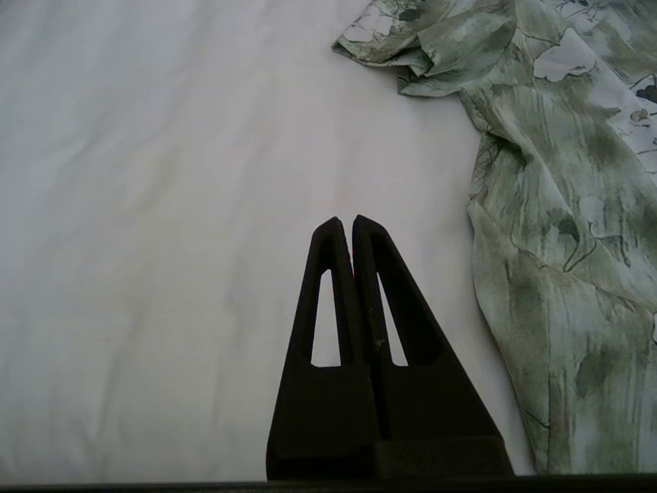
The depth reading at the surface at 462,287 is 28.0 cm.
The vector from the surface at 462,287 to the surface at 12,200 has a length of 31.6 cm.
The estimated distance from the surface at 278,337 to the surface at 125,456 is 10.6 cm.
